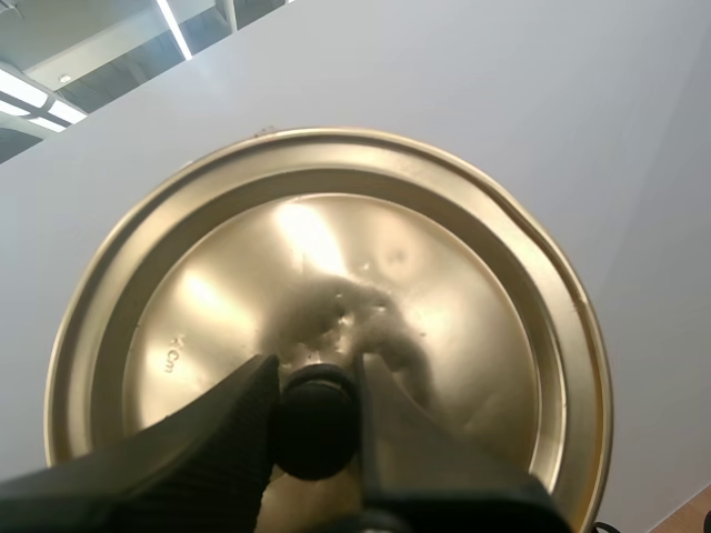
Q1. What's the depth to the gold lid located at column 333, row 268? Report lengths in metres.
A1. Close to 0.146 metres.

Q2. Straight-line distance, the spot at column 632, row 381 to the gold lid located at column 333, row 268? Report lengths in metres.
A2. ~0.558 metres

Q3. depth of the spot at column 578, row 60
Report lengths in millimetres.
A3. 462 millimetres, roughly.

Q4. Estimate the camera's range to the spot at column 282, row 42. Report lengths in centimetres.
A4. 38.2 centimetres, roughly.

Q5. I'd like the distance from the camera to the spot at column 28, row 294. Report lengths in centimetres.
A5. It's about 36.0 centimetres away.

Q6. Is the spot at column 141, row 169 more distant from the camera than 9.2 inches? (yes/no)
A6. Yes.

